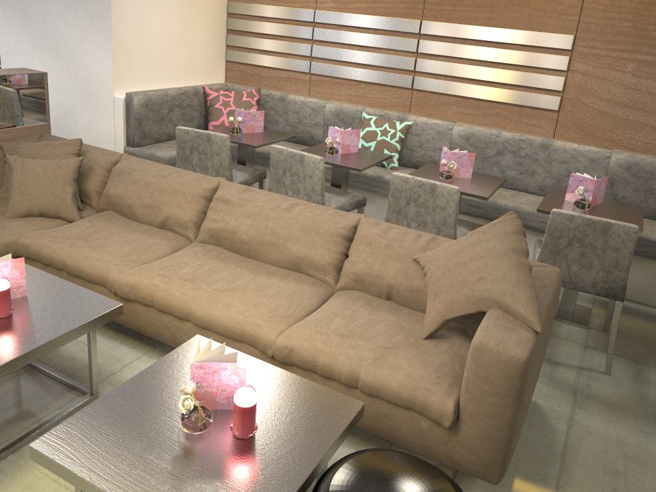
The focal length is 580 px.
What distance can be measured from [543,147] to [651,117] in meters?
0.68

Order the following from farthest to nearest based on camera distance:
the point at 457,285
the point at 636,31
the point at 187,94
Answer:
the point at 187,94 → the point at 636,31 → the point at 457,285

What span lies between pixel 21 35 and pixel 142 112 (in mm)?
1229

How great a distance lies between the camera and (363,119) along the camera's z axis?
436 centimetres

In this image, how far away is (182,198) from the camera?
2.89 m

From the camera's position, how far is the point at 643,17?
350 cm

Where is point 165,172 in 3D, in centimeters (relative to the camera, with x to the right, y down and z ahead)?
(-86, -39, 302)

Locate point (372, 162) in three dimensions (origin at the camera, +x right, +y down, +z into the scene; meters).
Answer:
(0.28, -0.53, 3.62)

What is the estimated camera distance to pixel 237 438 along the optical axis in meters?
1.62

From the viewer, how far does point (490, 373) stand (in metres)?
1.80

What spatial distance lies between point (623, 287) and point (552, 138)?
1.53m

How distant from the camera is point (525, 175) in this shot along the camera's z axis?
397 centimetres

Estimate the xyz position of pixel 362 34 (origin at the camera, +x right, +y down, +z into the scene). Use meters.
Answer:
(0.27, -1.65, 4.37)

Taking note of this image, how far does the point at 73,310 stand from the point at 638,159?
3351 millimetres

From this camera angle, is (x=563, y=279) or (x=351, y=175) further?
(x=351, y=175)

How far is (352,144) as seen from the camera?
3.79 m

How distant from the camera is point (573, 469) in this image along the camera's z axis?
7.29 ft

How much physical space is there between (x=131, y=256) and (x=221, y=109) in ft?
7.36

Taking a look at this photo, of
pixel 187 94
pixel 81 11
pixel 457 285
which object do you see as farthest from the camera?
pixel 187 94

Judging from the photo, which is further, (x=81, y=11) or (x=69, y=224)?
(x=81, y=11)

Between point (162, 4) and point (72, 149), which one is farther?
point (162, 4)

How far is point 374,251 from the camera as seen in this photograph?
245 centimetres

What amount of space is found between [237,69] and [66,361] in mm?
3248
